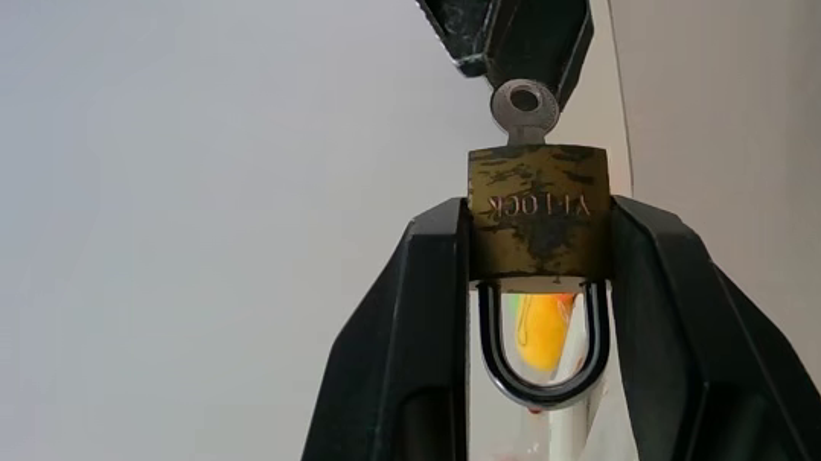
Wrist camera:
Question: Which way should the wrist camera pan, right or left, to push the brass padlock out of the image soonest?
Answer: Left

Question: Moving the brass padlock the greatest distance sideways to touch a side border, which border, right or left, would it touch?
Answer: Left

